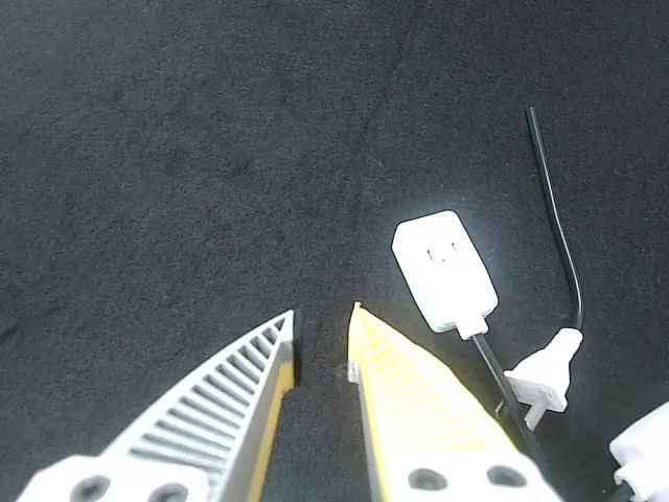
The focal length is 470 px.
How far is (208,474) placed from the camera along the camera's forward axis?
0.262ft

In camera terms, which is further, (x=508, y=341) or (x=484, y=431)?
(x=508, y=341)

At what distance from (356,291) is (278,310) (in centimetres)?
3.7

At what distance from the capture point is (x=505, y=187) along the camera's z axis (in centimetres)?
24.7

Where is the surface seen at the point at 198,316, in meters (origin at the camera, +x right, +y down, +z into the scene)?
(-0.056, 0.032, 0.213)

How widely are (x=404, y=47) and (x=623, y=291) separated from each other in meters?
0.184

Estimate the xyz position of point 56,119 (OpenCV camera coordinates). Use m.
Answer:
(-0.148, -0.069, 0.265)

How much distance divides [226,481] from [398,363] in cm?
4.5

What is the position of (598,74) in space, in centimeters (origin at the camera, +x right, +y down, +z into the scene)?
(16.4, -10.2, 28.5)

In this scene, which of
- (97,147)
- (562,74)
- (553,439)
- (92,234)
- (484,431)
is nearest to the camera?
(484,431)

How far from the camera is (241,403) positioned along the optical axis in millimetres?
98

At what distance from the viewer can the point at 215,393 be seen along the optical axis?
0.100 m

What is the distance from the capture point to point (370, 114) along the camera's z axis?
0.269 m

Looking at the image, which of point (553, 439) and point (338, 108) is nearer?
point (553, 439)

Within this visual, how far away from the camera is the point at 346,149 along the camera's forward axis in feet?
0.844

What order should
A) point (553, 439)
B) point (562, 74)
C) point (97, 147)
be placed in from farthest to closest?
point (562, 74) → point (97, 147) → point (553, 439)

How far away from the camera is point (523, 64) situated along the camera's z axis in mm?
288

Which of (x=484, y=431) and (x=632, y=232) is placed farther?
(x=632, y=232)

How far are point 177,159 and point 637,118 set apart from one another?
0.257 metres

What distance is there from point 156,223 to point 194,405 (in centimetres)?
15.5

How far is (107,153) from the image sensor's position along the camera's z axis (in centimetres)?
25.4

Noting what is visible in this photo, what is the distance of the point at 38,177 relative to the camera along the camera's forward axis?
247 mm

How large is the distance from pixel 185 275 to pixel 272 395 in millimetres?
126
